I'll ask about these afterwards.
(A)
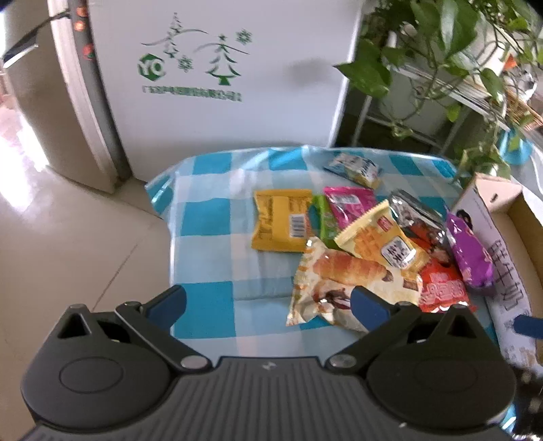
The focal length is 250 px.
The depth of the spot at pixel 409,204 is 27.0 centimetres.
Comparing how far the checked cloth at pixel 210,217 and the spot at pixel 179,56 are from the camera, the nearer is the checked cloth at pixel 210,217.
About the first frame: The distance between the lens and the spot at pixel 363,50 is 29.4 centimetres.
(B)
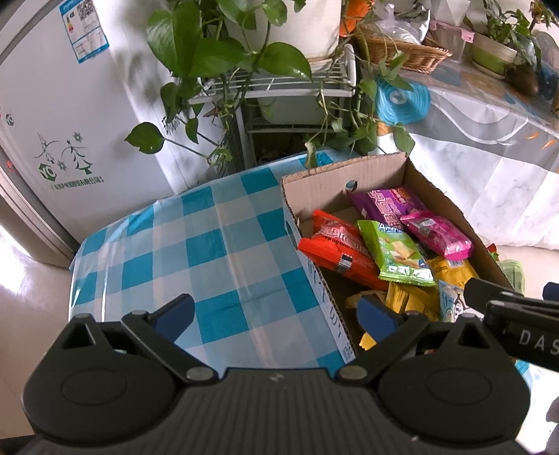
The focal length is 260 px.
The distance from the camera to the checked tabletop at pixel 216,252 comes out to 35.0 centimetres.
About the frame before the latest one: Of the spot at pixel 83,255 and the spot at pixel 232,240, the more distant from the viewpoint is the spot at pixel 83,255.
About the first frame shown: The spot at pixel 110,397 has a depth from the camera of 3.9 centimetres.
